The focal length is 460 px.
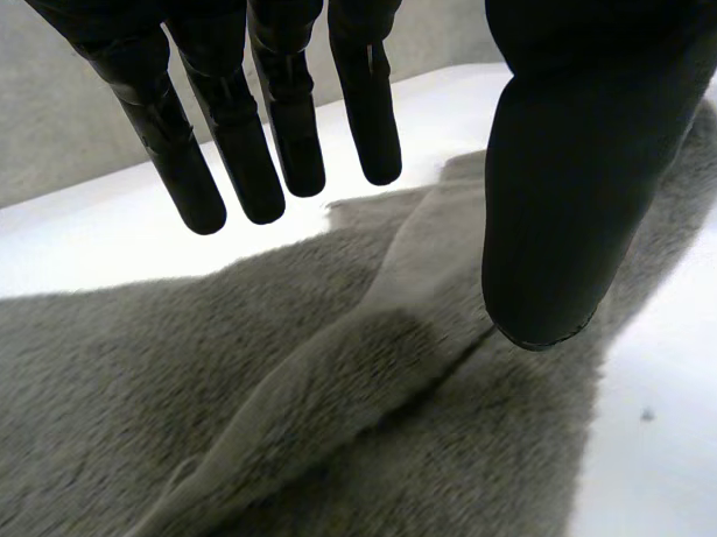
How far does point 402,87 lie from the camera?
0.815m

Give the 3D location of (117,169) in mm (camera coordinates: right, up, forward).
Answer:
(-335, 138, 633)

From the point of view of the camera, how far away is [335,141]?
1.896 ft

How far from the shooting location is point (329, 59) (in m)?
0.771

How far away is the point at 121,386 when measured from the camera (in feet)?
0.513

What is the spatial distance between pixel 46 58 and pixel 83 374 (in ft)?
1.851

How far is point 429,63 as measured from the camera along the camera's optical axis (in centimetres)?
90.2

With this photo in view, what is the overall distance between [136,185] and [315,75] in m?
0.377

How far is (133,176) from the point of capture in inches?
22.90

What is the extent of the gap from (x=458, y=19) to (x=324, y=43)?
325mm

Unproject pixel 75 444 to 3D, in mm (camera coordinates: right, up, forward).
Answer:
(-86, -53, 138)

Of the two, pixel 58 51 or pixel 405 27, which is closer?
pixel 58 51

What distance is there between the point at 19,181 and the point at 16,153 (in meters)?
0.035

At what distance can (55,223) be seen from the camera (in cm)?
45.8

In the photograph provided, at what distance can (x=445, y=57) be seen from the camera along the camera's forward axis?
0.923m

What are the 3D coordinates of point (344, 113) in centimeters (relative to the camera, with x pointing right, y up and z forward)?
(-2.2, 24.1, 71.2)

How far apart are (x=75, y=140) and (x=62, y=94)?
0.184 feet

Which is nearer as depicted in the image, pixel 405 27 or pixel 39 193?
pixel 39 193

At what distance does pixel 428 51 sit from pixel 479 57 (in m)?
0.145

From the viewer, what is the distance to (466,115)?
23.02 inches
